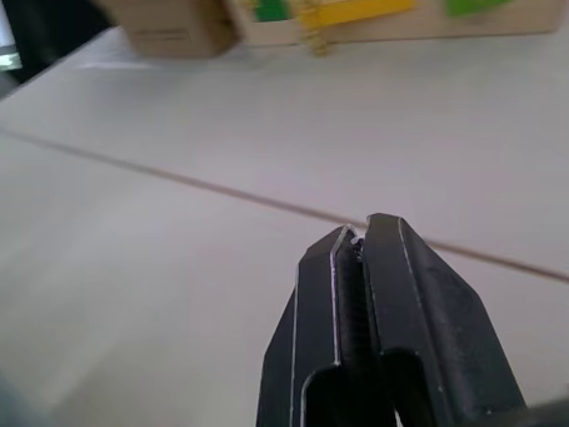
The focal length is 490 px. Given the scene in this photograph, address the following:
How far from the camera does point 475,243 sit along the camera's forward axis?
0.676ft

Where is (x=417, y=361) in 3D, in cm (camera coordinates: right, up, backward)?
(1.6, -1.8, -5.9)

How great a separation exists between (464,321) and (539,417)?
17mm

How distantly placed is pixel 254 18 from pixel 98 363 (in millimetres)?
344

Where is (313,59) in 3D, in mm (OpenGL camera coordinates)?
(25, 129, -412)

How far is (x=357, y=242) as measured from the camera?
86 millimetres

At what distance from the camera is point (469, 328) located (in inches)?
2.47

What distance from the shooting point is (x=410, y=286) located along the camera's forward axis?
0.068 metres

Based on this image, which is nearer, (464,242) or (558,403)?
(558,403)

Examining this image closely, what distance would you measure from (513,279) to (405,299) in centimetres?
14.4

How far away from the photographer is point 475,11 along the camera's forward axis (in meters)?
0.332

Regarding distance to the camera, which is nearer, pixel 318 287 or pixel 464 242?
pixel 318 287

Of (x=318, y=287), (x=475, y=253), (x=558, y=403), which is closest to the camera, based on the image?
(x=558, y=403)

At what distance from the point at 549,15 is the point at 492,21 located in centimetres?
3.7

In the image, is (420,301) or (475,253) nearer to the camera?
(420,301)

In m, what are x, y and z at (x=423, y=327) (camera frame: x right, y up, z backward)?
(0.018, -0.015, -0.061)

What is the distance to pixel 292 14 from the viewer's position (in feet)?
1.391

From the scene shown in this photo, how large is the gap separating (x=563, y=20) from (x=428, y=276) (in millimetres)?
351

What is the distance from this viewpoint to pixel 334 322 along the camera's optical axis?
0.068 metres

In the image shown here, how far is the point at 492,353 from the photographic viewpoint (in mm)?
61

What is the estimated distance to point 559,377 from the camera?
15.3 cm

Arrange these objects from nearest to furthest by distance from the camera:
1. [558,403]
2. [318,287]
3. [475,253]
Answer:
1. [558,403]
2. [318,287]
3. [475,253]

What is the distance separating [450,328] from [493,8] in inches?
13.09
